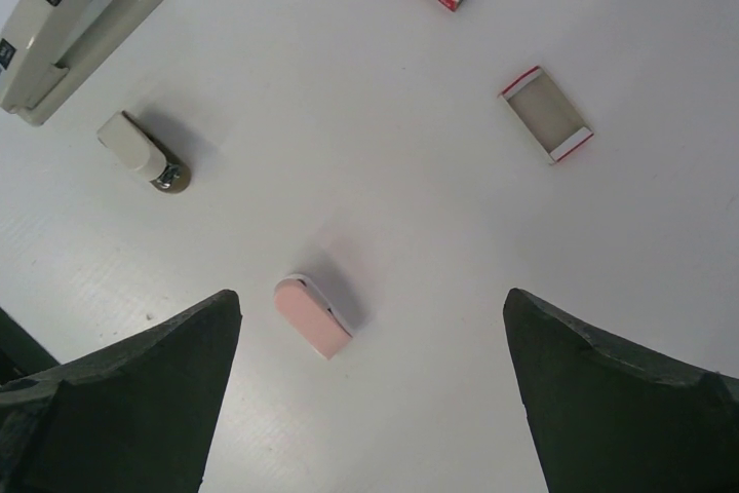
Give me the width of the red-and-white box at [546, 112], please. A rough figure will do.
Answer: 4 centimeters
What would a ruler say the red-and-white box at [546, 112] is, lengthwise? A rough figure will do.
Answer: 7 centimeters
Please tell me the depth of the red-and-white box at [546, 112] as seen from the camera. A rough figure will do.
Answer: 34 centimeters
